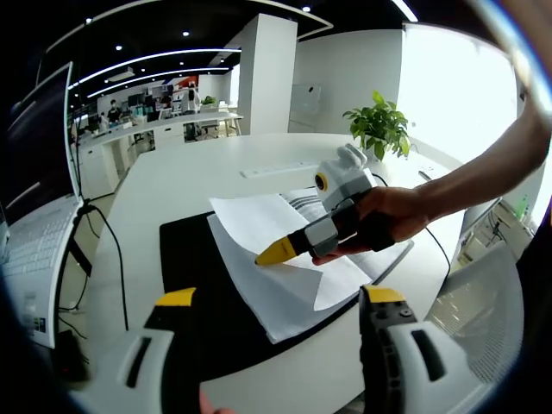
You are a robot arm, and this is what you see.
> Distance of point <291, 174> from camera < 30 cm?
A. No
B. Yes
A
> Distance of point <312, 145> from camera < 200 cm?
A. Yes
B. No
A
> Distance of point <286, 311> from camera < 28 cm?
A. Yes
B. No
A
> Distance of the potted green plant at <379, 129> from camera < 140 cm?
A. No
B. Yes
B
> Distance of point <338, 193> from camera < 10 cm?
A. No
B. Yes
A
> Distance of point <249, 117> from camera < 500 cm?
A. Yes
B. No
A
